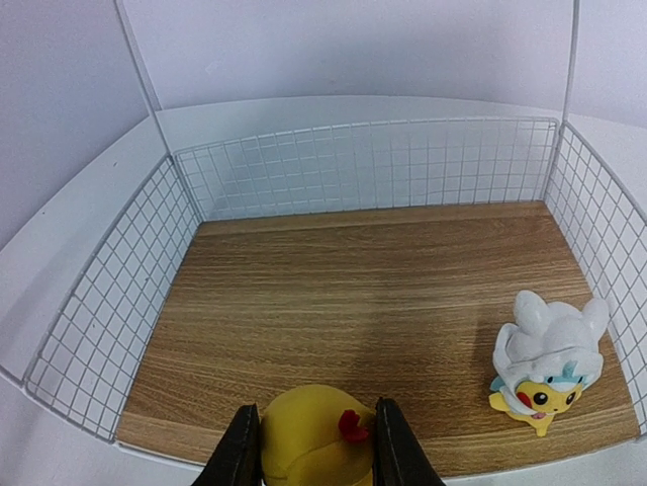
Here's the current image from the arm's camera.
Give me the direct distance from the white-hooded yellow toy at x=543, y=356 to the small yellow toy at x=308, y=440. (Unit: cm) Tell me briefly.

I get 8.3cm.

What depth does the camera see the small yellow toy at x=308, y=440 at in cm? Tell me briefly.

I'd say 7.9cm.

Depth comparison between the white-hooded yellow toy at x=543, y=356 and the bottom board at x=354, y=284: which is farther? Tell me briefly.

The bottom board is more distant.

Measure pixel x=39, y=366 to the bottom board at x=354, y=284, straight line. (Unit: cm) Tell me briefly.

They're about 26.7cm apart.

